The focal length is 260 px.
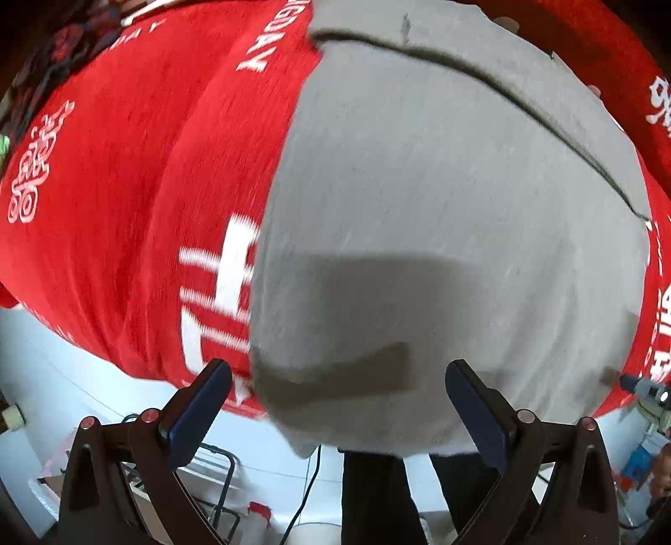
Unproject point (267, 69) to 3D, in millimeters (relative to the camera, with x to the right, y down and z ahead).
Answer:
(-43, -129, 115)

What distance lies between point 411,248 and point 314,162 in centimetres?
7.0

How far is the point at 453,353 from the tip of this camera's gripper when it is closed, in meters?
0.07

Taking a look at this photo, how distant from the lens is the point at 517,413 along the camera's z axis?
0.205 feet

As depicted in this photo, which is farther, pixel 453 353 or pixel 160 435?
pixel 453 353

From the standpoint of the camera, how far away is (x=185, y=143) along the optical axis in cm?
12.9

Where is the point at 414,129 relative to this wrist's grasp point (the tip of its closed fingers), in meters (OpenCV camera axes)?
(0.043, -0.120, -0.008)

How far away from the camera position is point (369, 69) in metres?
0.12

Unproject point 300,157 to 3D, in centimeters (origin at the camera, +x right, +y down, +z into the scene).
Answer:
(-1.9, -6.7, 12.6)

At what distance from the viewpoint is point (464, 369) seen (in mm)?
94

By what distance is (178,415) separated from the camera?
0.209 ft

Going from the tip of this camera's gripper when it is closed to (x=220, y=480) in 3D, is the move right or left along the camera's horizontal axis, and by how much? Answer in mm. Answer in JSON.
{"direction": "left", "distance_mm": 434}

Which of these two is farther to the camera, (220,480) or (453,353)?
(220,480)

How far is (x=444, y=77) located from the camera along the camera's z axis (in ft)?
0.38

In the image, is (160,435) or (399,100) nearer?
(160,435)

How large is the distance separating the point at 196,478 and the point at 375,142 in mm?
1134

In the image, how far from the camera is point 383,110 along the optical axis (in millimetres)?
120

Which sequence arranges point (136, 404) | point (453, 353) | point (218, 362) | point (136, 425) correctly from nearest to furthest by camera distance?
1. point (136, 425)
2. point (218, 362)
3. point (453, 353)
4. point (136, 404)

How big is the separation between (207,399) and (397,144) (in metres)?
0.15

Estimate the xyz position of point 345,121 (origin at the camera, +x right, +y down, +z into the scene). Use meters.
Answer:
(0.004, -0.087, 0.122)

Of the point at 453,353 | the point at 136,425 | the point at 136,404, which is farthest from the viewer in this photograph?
the point at 136,404

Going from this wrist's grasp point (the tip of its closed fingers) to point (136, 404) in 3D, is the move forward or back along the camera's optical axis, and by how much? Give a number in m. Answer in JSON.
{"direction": "forward", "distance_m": 0.550}

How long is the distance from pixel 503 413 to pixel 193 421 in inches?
4.06

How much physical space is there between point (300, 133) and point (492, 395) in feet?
0.49

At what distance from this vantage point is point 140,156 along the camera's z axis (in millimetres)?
130

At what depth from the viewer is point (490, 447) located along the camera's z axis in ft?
0.20
